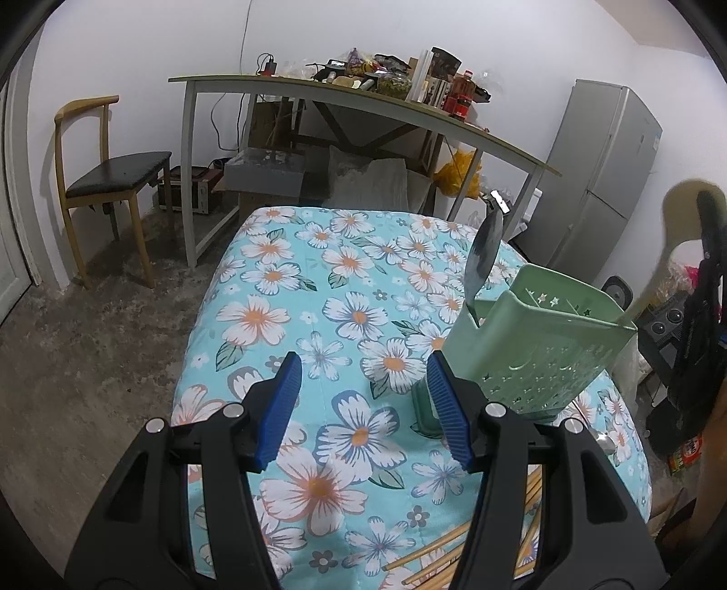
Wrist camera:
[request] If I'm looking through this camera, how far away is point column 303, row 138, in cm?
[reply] I'd say 154.3 centimeters.
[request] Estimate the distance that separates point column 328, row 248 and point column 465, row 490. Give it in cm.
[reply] I get 33.0 centimeters.
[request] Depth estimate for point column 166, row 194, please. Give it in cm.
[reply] Somewhere near 96.5 centimeters.
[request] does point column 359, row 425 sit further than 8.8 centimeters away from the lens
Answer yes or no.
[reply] yes
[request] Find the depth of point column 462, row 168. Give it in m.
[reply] About 1.606 meters.
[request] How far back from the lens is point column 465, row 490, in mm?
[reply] Point column 465, row 490 sits about 169 millimeters away.
